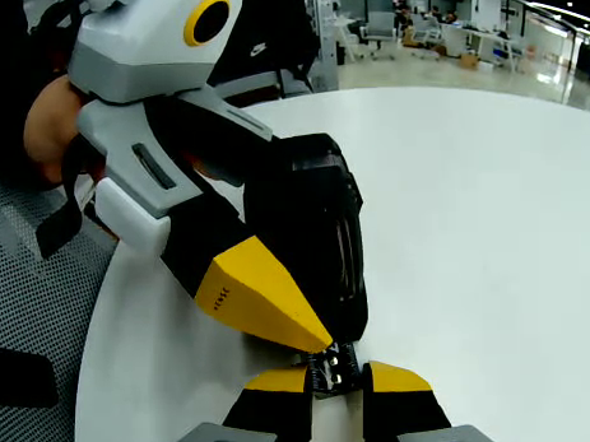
### Next: the small dark blade hook at (337, 367) or the spot at pixel (372, 294), which is closer to the camera?
A: the spot at pixel (372, 294)
B: the small dark blade hook at (337, 367)
B

### Tell me the distance from the viewpoint to the case at (311, 224).
A: 176 millimeters
B: 103 millimeters
B

### How far off is the spot at pixel (467, 131) from whoever took this picture?
A: 278 millimeters
B: 586 millimeters
A

### Give me the range from the camera to the spot at pixel (459, 192).
A: 349 millimeters
B: 115 millimeters
C: 201 millimeters
C

### What's the camera-distance offset of the spot at pixel (209, 375) beyond the spot at pixel (501, 404)?
A: 51 millimeters
B: 89 millimeters
A

